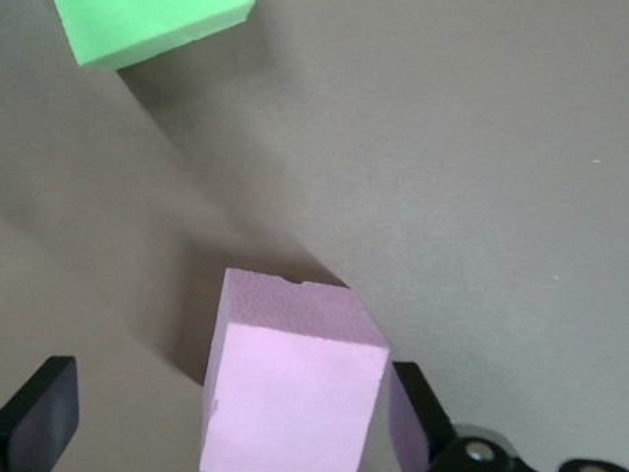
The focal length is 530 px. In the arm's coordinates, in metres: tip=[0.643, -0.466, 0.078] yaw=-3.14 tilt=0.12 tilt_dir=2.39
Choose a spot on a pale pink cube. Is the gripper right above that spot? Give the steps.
Pale pink cube: at (298, 357)
Spot straight below the gripper: (232, 354)
Error right in the image ≈ 0.023 m
Error up in the image ≈ -0.002 m
Image right, in the arm's axes = (cos(yaw), sin(yaw)) = (cos(-3.14), sin(-3.14)) = (-1.000, -0.002)
Image up, in the arm's axes = (-sin(yaw), cos(yaw)) = (0.002, -1.000)
Move = error right · image right + error up · image up = 0.023 · (-1.000, -0.002) + (-0.002) · (0.002, -1.000) = (-0.023, 0.002) m
Target = tip + move = (0.643, -0.466) + (-0.023, 0.002) = (0.620, -0.464) m
Distance to move = √((-0.023)² + 0.002²) = 0.023 m
Lined up (within 0.02 m)? 0.023 ≥ 0.02, so no
